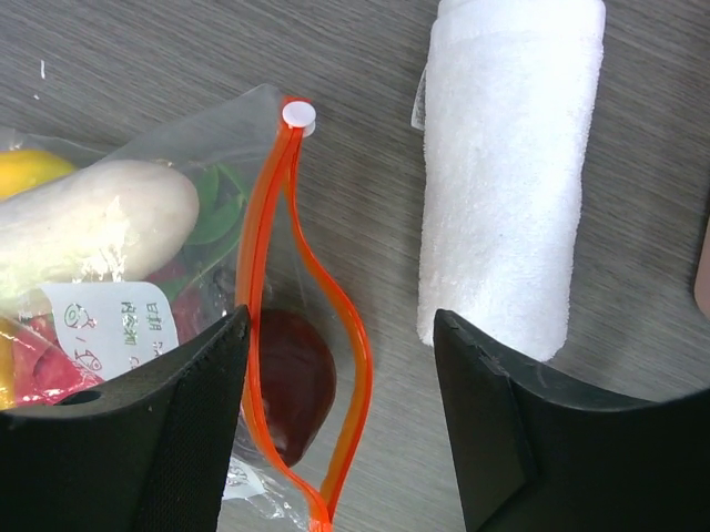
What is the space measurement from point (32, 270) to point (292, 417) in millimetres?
136

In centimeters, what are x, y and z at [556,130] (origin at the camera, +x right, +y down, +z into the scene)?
(9.0, -6.2, 19.4)

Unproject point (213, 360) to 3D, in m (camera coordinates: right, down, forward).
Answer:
(-0.036, 0.023, 0.108)

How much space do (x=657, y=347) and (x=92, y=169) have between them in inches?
12.78

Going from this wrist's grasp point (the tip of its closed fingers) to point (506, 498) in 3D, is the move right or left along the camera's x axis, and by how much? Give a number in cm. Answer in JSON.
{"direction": "right", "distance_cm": 3.3}

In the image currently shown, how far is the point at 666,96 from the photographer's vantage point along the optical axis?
0.787 ft

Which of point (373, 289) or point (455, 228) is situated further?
point (373, 289)

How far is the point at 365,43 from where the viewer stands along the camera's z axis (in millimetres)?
251

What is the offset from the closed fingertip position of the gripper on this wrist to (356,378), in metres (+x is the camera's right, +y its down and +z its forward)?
(0.004, 0.050, 0.120)

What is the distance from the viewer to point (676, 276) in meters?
0.258

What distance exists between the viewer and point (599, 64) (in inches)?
7.77

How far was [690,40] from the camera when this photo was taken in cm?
23.3

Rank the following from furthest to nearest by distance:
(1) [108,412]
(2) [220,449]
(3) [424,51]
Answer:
(3) [424,51], (2) [220,449], (1) [108,412]

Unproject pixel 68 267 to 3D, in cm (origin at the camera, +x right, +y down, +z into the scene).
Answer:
(-12.4, 0.0, 18.6)

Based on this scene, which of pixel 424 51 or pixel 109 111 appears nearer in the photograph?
pixel 424 51

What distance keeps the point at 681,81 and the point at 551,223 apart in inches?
4.99

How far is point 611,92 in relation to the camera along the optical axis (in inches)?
9.54

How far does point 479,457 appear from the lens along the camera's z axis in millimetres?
101

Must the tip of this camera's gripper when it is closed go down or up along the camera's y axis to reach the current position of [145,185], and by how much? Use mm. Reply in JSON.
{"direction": "up", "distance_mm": 53}

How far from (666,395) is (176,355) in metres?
0.298

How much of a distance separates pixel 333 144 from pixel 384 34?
68 mm

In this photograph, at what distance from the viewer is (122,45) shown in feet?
0.868

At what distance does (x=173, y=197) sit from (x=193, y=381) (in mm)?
116

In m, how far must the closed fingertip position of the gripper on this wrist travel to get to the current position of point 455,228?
0.091

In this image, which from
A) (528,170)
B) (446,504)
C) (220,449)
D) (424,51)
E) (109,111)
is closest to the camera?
(220,449)

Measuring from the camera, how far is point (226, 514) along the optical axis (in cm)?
32.6

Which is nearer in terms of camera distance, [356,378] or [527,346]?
[527,346]
